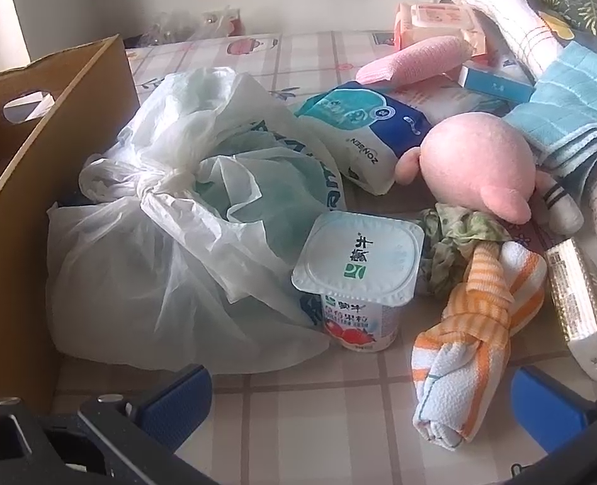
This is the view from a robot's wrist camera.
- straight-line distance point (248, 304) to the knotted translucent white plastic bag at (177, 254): 4.9 centimetres
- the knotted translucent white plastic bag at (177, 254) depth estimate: 26.3 centimetres
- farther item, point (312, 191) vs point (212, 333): point (312, 191)
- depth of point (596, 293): 23.9 centimetres
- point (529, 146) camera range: 33.5 centimetres
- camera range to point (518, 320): 26.2 centimetres
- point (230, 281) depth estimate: 25.3 centimetres
